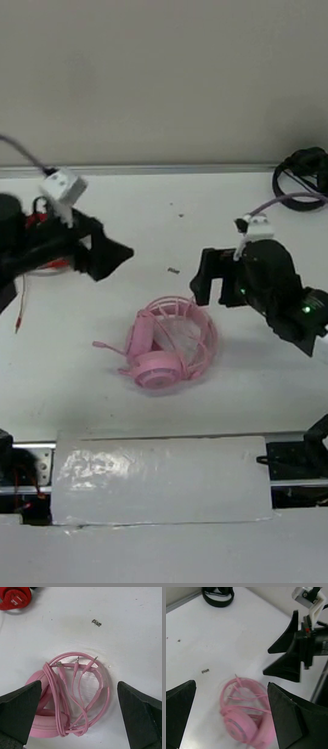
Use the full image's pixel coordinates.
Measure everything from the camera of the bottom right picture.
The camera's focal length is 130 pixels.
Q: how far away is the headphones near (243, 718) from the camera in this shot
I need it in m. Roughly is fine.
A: 0.34
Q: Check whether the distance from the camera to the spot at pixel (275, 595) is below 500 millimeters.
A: no
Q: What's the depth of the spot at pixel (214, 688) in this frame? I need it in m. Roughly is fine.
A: 0.46
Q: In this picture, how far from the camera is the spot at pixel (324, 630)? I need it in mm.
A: 258
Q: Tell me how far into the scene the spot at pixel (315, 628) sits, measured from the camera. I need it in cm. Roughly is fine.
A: 26
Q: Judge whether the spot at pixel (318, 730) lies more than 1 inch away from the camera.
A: yes
